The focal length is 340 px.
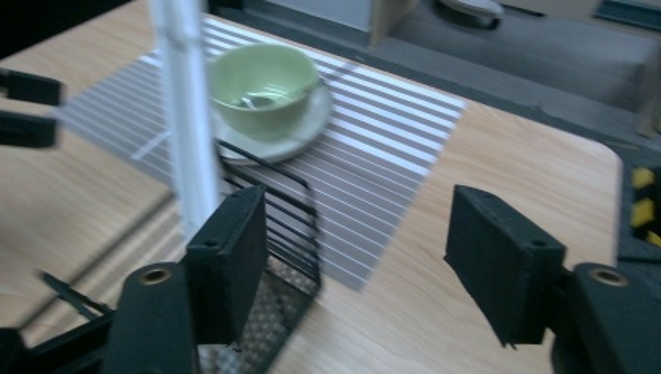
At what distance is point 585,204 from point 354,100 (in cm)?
28.2

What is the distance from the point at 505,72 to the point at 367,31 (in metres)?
0.65

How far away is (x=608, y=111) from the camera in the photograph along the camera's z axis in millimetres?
1329

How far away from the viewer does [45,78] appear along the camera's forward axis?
0.914ft

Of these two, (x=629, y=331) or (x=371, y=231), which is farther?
(x=371, y=231)

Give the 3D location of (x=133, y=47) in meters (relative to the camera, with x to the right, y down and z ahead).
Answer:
(-0.305, -0.216, 0.523)

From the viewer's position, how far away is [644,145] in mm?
1217

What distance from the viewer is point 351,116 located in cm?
42.5

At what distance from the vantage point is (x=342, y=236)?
0.32 metres

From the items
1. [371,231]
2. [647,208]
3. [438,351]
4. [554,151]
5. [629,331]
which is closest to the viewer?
[629,331]

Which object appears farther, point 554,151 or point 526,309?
point 554,151

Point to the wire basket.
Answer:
[289, 226]

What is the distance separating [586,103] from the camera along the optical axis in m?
1.36

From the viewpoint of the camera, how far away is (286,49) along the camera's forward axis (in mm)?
389

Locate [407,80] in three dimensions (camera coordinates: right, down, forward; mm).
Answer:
(109, -149, 473)

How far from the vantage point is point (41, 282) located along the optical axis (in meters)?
0.29

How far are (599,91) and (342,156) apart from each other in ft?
5.12

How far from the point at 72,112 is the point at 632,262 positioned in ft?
4.31
